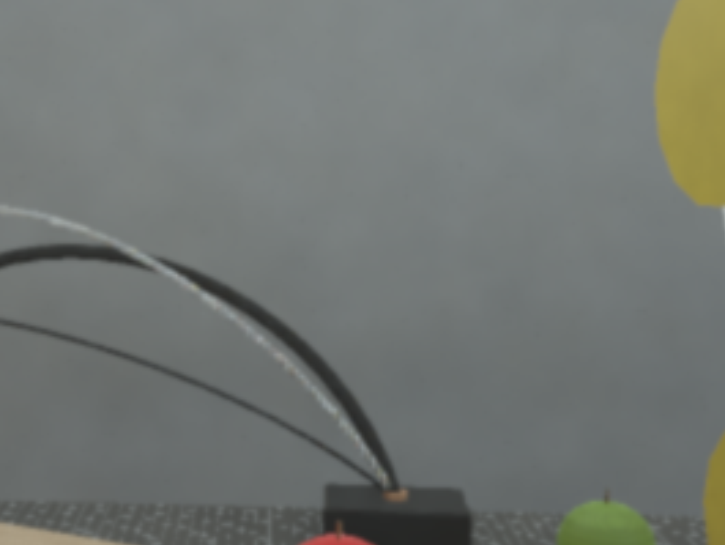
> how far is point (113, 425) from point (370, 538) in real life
50 cm
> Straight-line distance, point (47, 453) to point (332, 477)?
31 cm
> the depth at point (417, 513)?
99 cm
